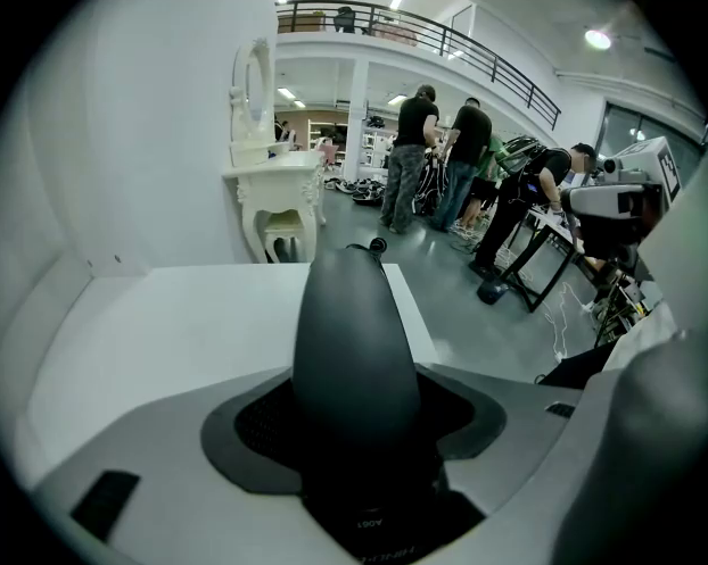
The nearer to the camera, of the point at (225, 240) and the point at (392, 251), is the point at (225, 240).
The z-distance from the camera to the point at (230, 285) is 16 centimetres.
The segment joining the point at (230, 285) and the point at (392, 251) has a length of 151 centimetres.
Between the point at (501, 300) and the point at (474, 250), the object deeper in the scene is the point at (474, 250).
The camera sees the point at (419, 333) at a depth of 14 centimetres.
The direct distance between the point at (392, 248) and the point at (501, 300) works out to 112 centimetres.
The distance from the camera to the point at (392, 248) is 161 centimetres.
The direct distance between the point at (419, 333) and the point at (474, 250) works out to 212 centimetres.
